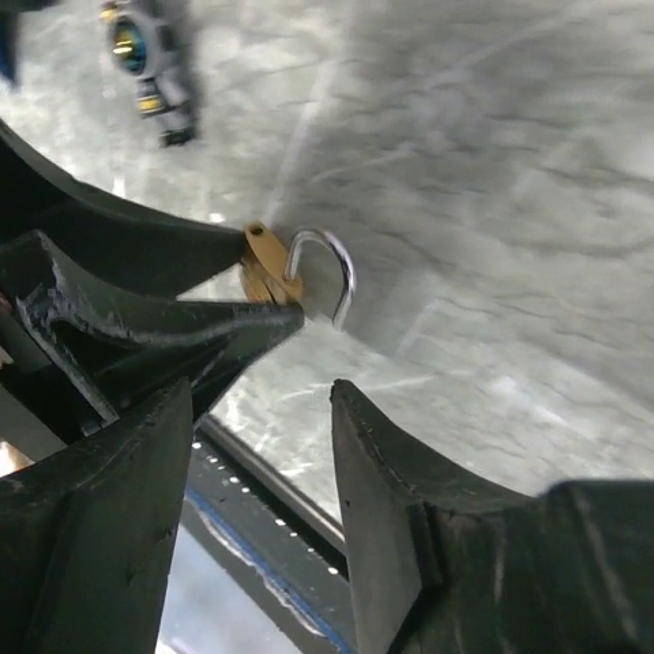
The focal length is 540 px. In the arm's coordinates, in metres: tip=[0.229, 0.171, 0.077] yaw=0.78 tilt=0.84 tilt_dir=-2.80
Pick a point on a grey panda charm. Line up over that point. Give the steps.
Grey panda charm: pixel (141, 34)
Going straight down, the gripper lands at: (403, 305)
Offset right in the picture ≈ -0.116 m
Offset up in the picture ≈ 0.081 m
Picture right, in the arm's axes = (cos(yaw), sin(yaw)) = (cos(0.78), sin(0.78)) = (0.711, 0.703)
Picture up, in the arm's axes = (-sin(yaw), cos(yaw)) = (-0.703, 0.711)
Move = offset right × picture right + offset up × picture up = -0.116 × (0.711, 0.703) + 0.081 × (-0.703, 0.711) = (-0.139, -0.024) m
Target = tip + move = (0.229, 0.171) + (-0.139, -0.024) = (0.090, 0.147) m
Length of the move = √((-0.139)² + (-0.024)²) = 0.141 m
Already lined up (within 0.02 m)? 0.141 ≥ 0.02, so no
